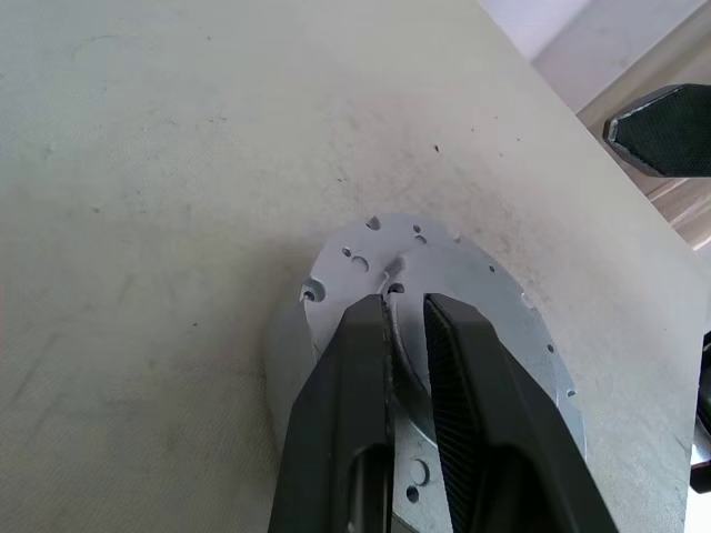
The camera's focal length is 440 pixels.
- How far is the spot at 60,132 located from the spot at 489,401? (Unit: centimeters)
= 13.3
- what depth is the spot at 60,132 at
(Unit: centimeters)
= 12.3
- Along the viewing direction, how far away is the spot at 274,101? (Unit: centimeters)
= 18.6
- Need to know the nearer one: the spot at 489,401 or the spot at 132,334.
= spot at 489,401
